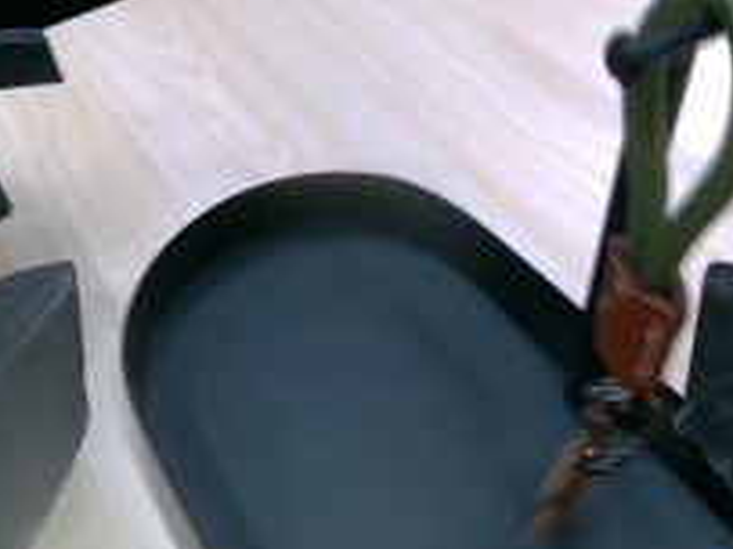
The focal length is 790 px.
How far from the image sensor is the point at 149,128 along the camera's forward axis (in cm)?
41.8

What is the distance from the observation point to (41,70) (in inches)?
12.27

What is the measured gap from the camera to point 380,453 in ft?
0.943

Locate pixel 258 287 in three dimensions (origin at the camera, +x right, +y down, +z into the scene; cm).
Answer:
(-4.8, 0.5, 34.0)

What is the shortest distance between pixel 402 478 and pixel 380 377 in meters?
0.043

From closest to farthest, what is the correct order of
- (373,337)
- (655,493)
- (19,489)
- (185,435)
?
(19,489), (655,493), (185,435), (373,337)

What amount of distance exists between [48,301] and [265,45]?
40.4 cm

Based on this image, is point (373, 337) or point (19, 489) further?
point (373, 337)

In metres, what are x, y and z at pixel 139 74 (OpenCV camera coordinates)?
(-0.134, -0.118, 0.452)

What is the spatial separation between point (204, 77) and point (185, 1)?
0.089 meters

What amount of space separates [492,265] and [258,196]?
0.343ft

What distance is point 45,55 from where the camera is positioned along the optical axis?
30.7 centimetres

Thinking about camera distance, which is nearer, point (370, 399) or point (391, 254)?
point (370, 399)

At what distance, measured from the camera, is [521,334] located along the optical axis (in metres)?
0.317

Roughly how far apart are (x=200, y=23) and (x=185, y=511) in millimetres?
327

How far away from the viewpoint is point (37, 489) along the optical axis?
82 mm

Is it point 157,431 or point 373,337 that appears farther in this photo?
point 373,337

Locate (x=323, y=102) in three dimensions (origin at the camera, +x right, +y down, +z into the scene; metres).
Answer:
(-0.024, -0.094, 0.425)

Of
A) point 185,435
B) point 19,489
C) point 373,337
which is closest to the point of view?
point 19,489

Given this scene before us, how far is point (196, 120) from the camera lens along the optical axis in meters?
0.419

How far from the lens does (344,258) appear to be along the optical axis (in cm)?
34.7

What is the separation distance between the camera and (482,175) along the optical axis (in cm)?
38.3

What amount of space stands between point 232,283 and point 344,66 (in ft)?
0.550
